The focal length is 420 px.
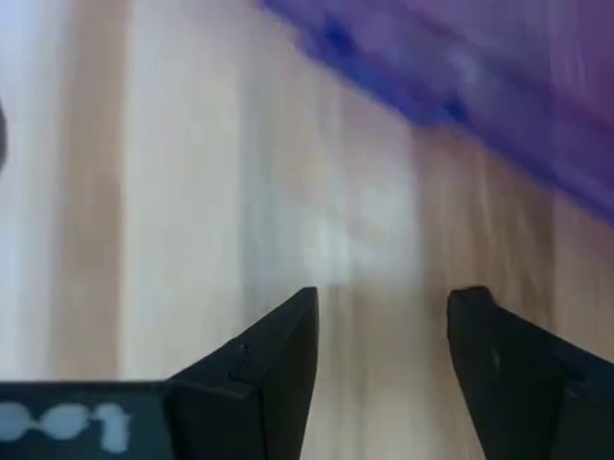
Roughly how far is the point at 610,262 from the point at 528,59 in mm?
56

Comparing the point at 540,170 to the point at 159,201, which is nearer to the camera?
the point at 540,170

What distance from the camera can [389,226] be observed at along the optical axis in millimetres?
113

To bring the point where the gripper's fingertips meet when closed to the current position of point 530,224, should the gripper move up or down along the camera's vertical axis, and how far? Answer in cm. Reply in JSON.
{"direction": "up", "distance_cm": 2.2}

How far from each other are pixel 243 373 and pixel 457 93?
0.291 ft

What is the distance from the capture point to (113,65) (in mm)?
145

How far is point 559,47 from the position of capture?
100 mm

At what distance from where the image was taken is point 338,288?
0.117 metres

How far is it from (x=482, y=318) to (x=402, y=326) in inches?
1.29

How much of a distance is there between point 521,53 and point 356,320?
8.4 cm

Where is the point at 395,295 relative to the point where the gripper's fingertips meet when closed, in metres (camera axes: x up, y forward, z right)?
(0.002, 0.004, 0.003)

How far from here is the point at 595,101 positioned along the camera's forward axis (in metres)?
0.097

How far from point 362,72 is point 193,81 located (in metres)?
0.054

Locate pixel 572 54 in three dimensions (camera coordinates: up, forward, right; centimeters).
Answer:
(4.5, 9.9, 6.8)

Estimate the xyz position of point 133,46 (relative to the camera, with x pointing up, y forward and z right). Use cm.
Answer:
(6.1, 14.3, -5.7)

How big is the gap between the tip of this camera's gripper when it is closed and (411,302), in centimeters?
0.8

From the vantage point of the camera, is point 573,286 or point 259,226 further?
point 259,226

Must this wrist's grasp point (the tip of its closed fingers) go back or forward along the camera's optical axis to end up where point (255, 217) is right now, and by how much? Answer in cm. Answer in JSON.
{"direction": "forward", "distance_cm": 1.8}

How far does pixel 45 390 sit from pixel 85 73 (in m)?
0.140

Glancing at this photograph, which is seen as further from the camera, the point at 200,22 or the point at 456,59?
the point at 200,22

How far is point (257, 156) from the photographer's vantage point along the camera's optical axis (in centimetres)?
12.7

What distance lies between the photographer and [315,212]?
0.120 metres

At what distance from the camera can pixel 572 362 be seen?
6.1 cm

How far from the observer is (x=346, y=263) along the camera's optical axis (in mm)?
117

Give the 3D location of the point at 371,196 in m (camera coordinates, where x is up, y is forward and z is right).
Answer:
(0.009, 0.115, 0.018)
